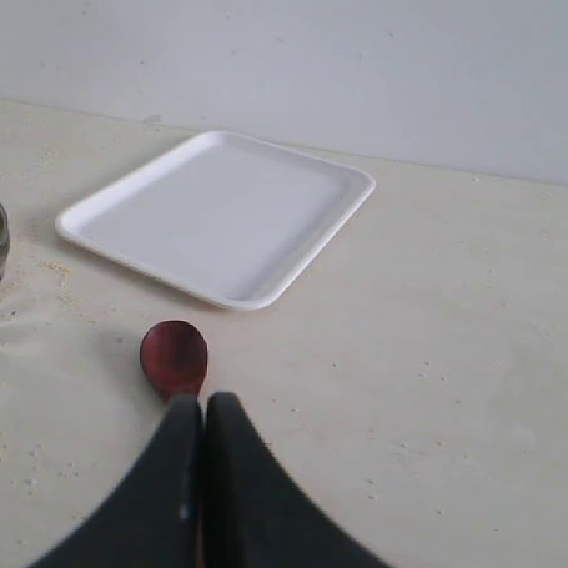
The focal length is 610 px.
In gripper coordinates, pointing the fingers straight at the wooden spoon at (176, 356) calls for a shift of 0.6 inches to the left and 4.2 inches down.
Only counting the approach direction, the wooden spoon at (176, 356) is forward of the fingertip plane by 9.1 inches.
